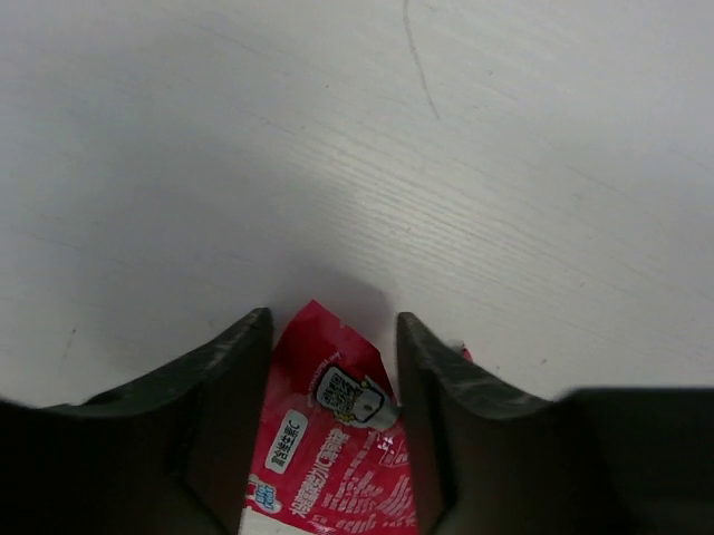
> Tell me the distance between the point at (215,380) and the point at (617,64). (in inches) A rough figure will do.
6
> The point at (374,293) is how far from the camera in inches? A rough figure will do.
6
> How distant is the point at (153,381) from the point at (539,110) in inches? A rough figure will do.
6
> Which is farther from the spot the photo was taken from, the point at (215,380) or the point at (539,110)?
point at (539,110)
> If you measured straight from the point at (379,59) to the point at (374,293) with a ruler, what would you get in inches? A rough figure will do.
3
